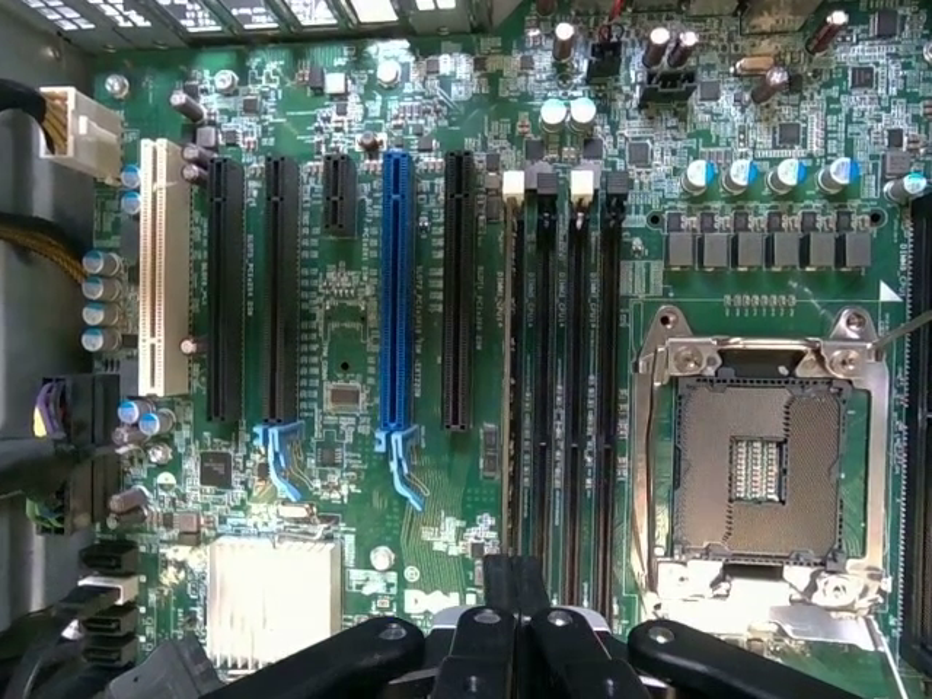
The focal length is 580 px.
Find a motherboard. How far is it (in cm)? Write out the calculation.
Pixel: (548, 287)
Opposite edges: (89, 329), (906, 349)
Size in the image = sqrt((906 - 89)^2 + (349 - 329)^2) = 817 px
True size ≈ 27.0 cm
Distance from the camera = focal length * true size / size in the image = 580 * 27.0 / 817 = 19.2 cm
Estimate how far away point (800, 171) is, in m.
0.171
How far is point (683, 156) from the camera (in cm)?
18.4
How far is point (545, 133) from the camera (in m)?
0.189
